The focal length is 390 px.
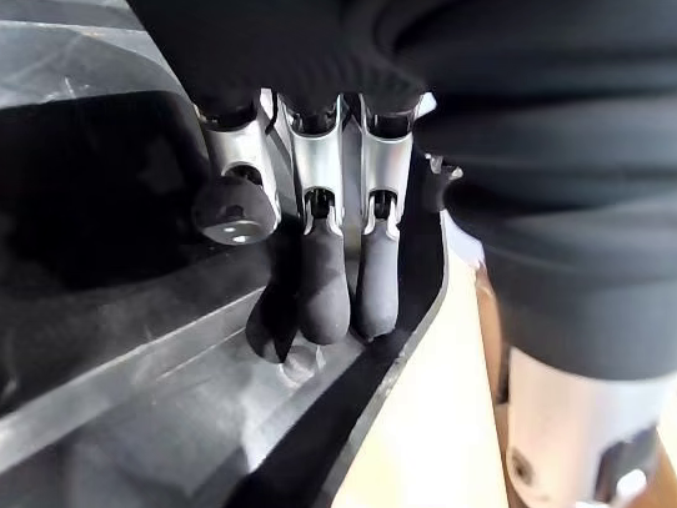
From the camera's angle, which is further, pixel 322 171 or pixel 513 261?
pixel 322 171

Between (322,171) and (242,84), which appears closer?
(242,84)

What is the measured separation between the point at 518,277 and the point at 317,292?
0.217ft

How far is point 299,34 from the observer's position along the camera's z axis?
66mm

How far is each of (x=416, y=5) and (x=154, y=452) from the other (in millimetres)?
91

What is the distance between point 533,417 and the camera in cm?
6.9

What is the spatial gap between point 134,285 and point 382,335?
0.265 feet

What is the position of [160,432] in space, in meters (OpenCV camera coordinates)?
(-0.038, 0.039, 0.082)

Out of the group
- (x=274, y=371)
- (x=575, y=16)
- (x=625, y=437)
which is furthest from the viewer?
(x=274, y=371)

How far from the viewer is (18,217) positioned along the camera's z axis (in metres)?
0.084

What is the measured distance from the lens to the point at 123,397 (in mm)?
82

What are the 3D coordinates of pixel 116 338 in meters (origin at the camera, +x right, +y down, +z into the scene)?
(-0.049, 0.019, 0.086)

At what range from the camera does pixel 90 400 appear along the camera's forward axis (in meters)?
0.078

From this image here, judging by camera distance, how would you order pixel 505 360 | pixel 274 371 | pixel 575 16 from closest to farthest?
pixel 575 16
pixel 505 360
pixel 274 371

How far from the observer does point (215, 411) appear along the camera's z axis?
9.1 cm

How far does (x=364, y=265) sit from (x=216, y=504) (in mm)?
82

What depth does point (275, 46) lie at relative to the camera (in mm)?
69

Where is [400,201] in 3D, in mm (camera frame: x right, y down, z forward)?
(21, -17, 133)

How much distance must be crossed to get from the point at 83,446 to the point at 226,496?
1.20 inches

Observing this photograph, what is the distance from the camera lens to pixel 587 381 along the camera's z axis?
0.061 meters

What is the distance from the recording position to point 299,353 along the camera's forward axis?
0.117 metres

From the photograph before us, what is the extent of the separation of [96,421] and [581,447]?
0.301 ft

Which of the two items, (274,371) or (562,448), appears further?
(274,371)
